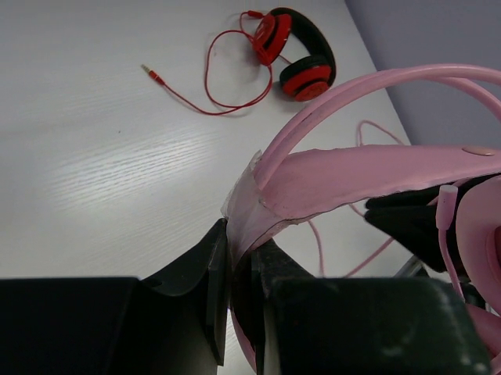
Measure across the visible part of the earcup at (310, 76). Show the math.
Physical size ≈ 8.6 cm
Edge pixels: (284, 90), (330, 67)
Size in pixels = √((330 - 284)² + (90 - 67)²) = 51 px
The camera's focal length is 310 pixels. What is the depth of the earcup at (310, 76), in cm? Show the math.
Depth = focal length · physical size / size in pixels = 310 · 8.6 / 51 = 52.3 cm
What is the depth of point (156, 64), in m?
0.435
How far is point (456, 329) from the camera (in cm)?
3.1
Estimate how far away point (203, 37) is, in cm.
49.1
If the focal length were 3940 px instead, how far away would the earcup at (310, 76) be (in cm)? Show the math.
Depth = focal length · physical size / size in pixels = 3940 · 8.6 / 51 = 664.4 cm
